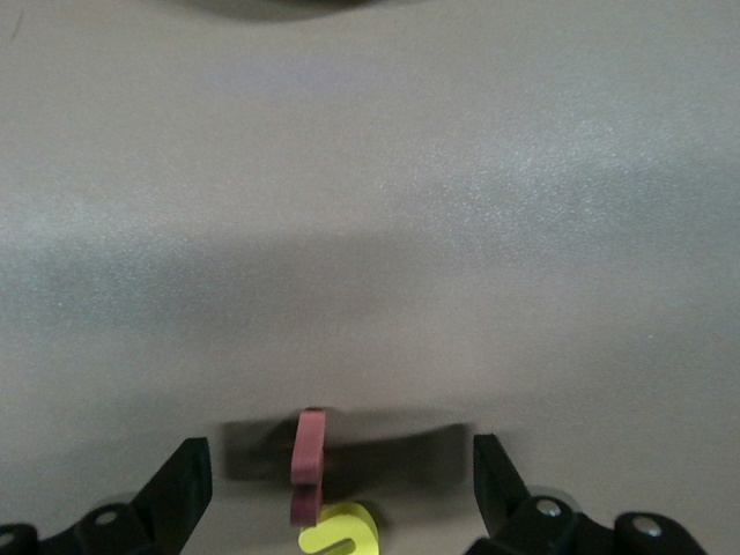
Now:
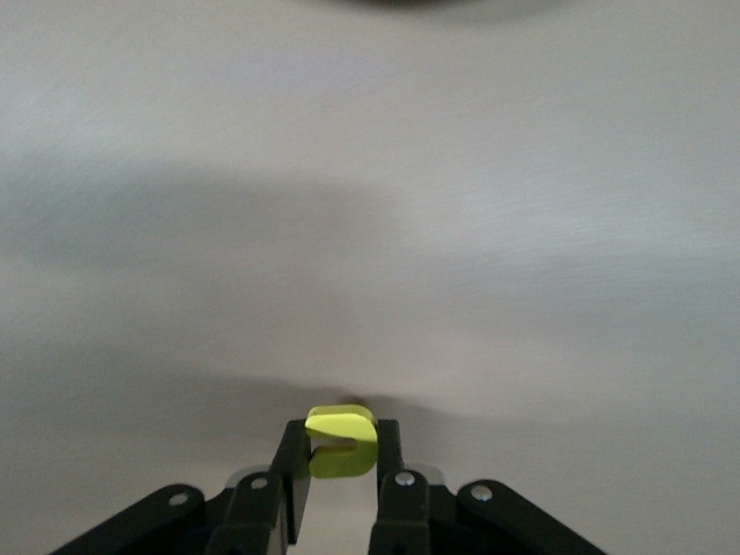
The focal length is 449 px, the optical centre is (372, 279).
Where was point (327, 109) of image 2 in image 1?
[348, 125]
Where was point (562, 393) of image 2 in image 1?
[701, 349]
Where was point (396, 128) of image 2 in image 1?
[426, 121]
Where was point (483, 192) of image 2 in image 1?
[543, 157]
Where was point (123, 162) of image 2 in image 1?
[154, 251]
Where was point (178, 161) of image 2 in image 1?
[210, 231]
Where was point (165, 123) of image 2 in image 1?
[185, 196]
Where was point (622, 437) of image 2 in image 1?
out of view
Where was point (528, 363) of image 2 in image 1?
[652, 328]
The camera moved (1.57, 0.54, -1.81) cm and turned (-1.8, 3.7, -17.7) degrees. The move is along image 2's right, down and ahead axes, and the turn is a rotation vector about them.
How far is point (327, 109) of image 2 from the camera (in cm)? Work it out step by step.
In image 1: (348, 125)
Lens distortion: small
With the camera's turn undone = (348, 125) rotated by (1.8, -3.7, 17.7) degrees = (370, 104)
Parallax in x = 370 − 327 = 43 px
Pixels from centre = 370 − 372 = -2 px
Depth = (focal length × move right − pixels from centre × move ahead) ÷ parallax = (449 × 1.57 − (-2) × (-1.81)) ÷ 43 = (704.93 − 3.62) ÷ 43 = 701.31 ÷ 43 = 16.3 cm
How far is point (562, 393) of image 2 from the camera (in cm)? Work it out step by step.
In image 1: (701, 349)
Lens distortion: small
With the camera's turn undone = (701, 349) rotated by (1.8, -3.7, 17.7) degrees = (624, 420)
Parallax in x = 624 − 562 = 62 px
Pixels from centre = 624 − 372 = 252 px
Depth = (focal length × move right − pixels from centre × move ahead) ÷ parallax = (449 × 1.57 − 252 × (-1.81)) ÷ 62 = (704.93 − (-456.12)) ÷ 62 = 1161.05 ÷ 62 = 18.7 cm
